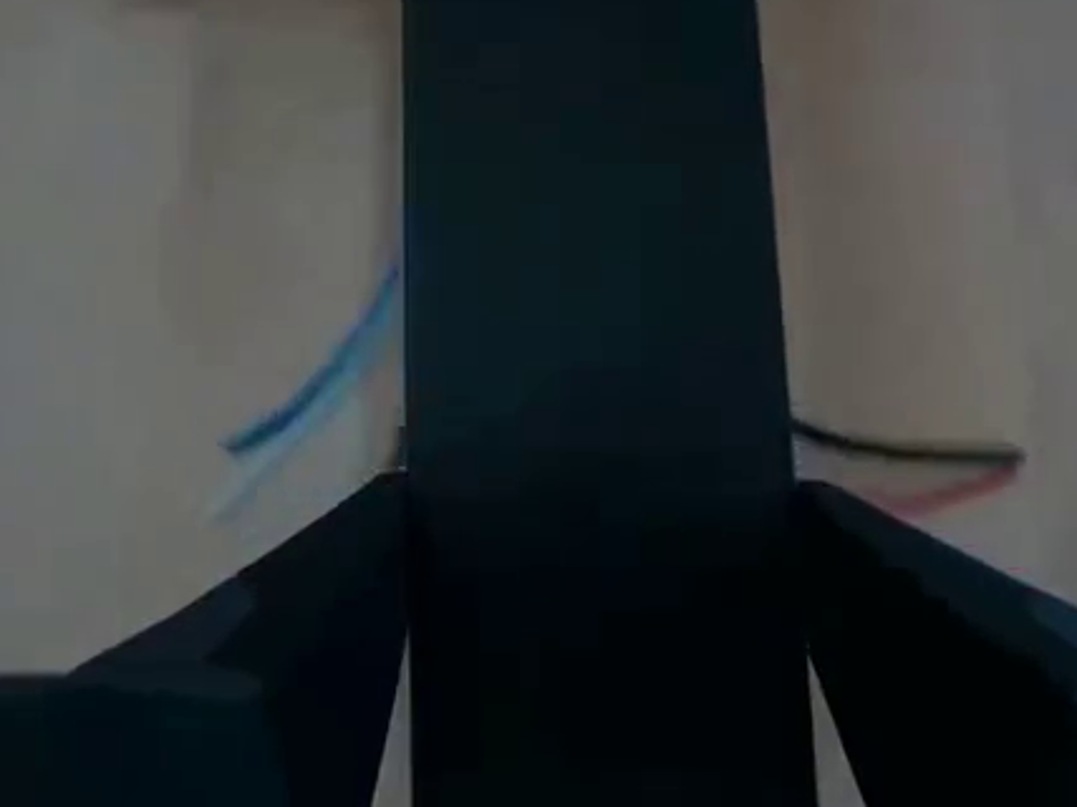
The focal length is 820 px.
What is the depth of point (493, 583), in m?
0.094
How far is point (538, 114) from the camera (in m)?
0.106
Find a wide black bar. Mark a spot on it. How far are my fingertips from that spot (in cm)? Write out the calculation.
Where the fingertips would meet: at (598, 518), depth ~ 10.9 cm
Wide black bar: at (606, 563), depth ~ 9.4 cm
Forward = object depth - fingertip depth = 9.4 - 10.9 = -1.5 cm
Right of the fingertips ~ -0.1 cm
Down from the fingertips ~ 0.3 cm
Straight-line distance = sqrt(forward**2 + right**2 + down**2) = sqrt((-1.5)**2 + (-0.1)**2 + 0.3**2) = 1.5 cm
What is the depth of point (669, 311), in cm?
10.1
